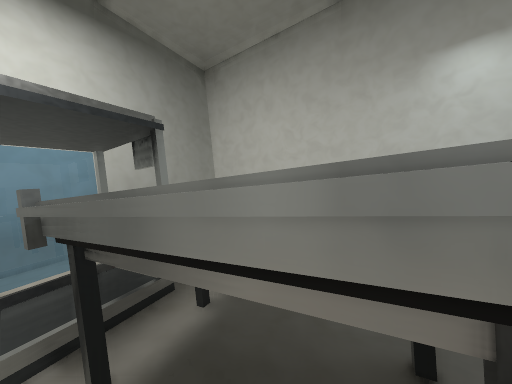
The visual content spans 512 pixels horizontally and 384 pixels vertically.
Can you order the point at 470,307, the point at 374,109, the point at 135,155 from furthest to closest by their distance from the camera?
1. the point at 374,109
2. the point at 135,155
3. the point at 470,307

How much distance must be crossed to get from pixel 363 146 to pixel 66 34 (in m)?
6.39

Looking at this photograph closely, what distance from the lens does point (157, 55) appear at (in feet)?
16.97

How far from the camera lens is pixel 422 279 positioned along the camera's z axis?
0.22 m

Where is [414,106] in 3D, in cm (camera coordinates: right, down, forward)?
(331.8, -179.0, 403.8)

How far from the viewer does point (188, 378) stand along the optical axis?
1026mm

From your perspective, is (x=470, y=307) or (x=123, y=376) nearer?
(x=470, y=307)

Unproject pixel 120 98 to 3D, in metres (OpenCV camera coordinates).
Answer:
(-3.021, -2.085, 4.301)

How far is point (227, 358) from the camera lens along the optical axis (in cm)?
112.3

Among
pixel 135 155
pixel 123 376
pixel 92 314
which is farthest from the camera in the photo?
pixel 135 155

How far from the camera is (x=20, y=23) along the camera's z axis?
3.08 meters

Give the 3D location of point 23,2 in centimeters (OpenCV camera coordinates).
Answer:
(-376.7, -307.0, 312.5)

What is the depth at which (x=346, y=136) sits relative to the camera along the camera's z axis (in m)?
4.71

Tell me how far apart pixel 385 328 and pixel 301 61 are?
19.932 feet

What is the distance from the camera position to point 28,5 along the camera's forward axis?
3.17 metres

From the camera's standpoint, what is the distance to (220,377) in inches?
39.95

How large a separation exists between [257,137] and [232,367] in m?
5.51

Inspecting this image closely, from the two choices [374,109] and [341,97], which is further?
[341,97]

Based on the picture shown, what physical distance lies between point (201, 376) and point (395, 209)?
1358 mm

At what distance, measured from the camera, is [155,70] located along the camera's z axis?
5092mm

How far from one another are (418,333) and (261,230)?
0.32m

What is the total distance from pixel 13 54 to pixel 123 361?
470.7 cm

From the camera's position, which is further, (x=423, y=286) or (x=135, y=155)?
(x=135, y=155)
